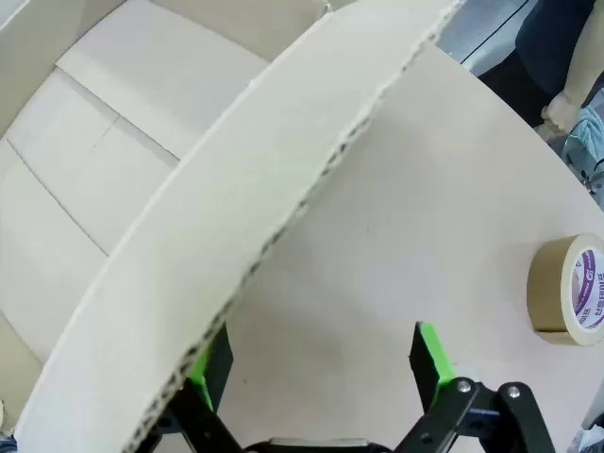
* **spatial distance point 490,268 to the tape roll seen at 565,289:** 77 mm.
* **depth reading for point 429,67:** 306 mm.
* **the tape roll seen at 565,289 depth value:** 230 mm.
* **point 472,246 distance from lens:** 277 mm.
* **farther from viewpoint point 54,65 vs point 192,183:** Point 54,65.
* **greater camera distance (point 270,182, point 115,107):** Point 115,107.
* **point 429,67 to point 115,107 dist:** 314 mm.
